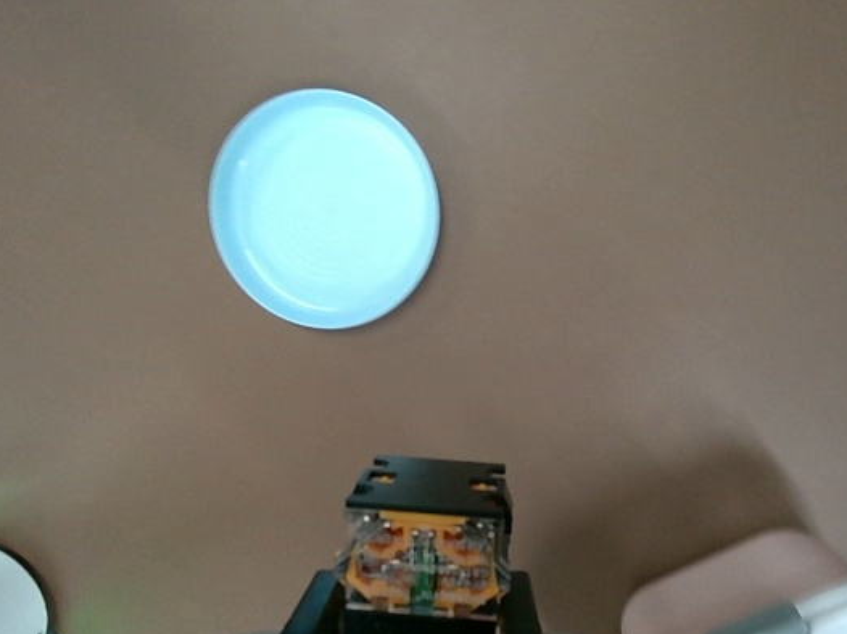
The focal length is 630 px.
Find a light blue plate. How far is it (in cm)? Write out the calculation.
Pixel: (322, 184)
Opposite edges: (324, 90), (324, 327)
Apparent size = 327 - 90 = 237 px
Real size ≈ 18.6 cm
Distance = focal length * real size / apparent size = 630 * 18.6 / 237 = 49.4 cm
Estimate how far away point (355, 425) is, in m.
0.562
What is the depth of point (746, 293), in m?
0.507
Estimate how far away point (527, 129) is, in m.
0.491
